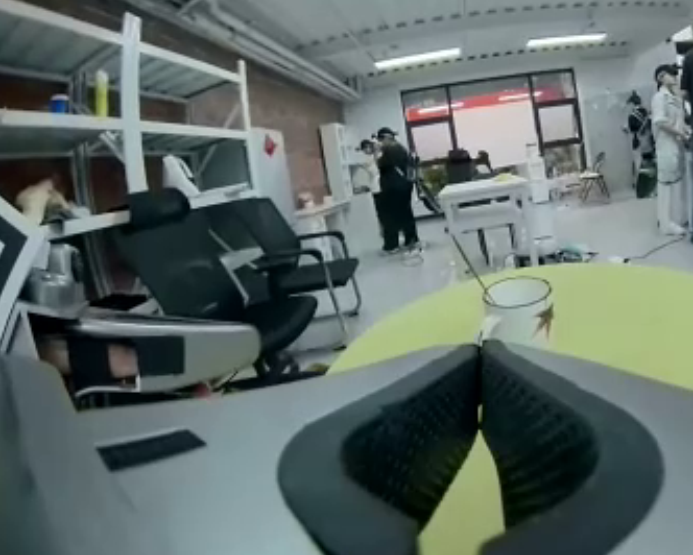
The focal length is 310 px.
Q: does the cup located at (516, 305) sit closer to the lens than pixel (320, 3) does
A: Yes.
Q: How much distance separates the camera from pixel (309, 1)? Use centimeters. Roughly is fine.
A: About 284 cm.
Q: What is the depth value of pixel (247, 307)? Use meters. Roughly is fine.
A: 1.95 m from the camera.
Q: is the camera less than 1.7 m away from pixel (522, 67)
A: No.
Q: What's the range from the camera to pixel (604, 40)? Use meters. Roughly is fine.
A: About 2.96 m from the camera.
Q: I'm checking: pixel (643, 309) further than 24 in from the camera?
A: No.
